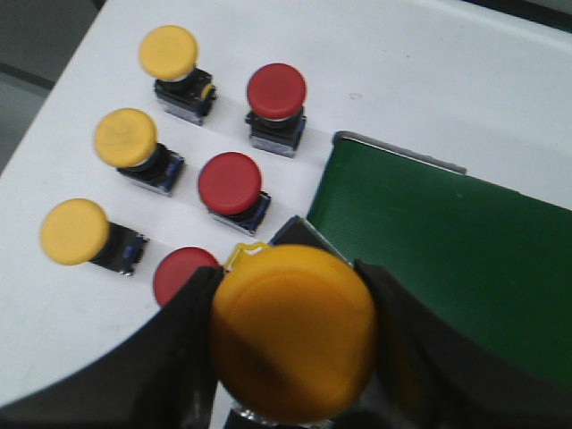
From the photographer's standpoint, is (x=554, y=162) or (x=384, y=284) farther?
(x=554, y=162)

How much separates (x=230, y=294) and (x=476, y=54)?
343 millimetres

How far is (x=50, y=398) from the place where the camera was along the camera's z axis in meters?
0.062

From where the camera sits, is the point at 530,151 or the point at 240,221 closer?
the point at 240,221

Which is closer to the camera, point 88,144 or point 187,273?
point 187,273

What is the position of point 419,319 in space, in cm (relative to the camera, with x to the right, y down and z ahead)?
(2.7, 2.5, 9.1)

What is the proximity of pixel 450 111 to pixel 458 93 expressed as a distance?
1.8 cm

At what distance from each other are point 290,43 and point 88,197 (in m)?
0.203

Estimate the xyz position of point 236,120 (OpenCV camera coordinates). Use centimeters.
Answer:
(-4.0, -6.0, 34.9)

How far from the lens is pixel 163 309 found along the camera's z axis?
0.096 m

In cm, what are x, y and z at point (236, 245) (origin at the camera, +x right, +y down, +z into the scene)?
(-3.7, 3.6, 32.2)

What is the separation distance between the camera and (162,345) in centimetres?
7.8

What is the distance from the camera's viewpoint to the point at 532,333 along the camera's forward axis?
0.237 m

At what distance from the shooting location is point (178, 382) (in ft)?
0.208

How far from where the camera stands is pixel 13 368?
303 mm

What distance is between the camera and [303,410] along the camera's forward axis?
0.276 ft

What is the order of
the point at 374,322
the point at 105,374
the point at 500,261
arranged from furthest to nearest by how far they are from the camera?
1. the point at 500,261
2. the point at 374,322
3. the point at 105,374

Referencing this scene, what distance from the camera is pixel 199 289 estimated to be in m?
0.107

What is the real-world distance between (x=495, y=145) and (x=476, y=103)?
0.037 metres

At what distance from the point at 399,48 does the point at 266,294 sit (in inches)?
12.66

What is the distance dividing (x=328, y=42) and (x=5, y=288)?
31.0cm

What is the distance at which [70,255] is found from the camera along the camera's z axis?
0.253m

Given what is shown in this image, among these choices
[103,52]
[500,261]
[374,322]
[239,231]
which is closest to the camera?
[374,322]
